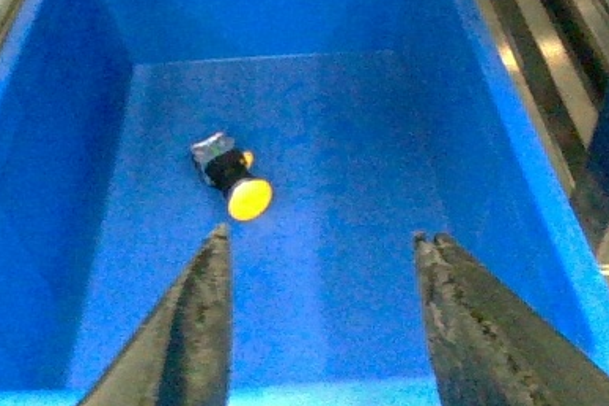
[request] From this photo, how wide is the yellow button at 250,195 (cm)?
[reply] Close to 3.4cm.
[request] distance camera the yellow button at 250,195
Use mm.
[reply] About 523mm.
